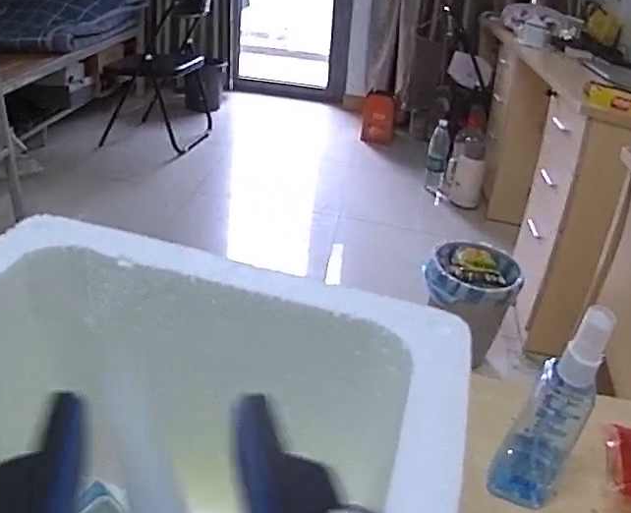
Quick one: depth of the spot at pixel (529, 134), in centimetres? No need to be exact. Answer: 223
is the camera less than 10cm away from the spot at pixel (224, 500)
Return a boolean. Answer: false
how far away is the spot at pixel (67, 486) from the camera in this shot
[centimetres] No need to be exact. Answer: 8
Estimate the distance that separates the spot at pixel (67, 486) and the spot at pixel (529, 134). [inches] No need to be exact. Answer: 94
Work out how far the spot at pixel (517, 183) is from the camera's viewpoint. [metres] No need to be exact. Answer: 2.35
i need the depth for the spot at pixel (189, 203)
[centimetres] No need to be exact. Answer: 225
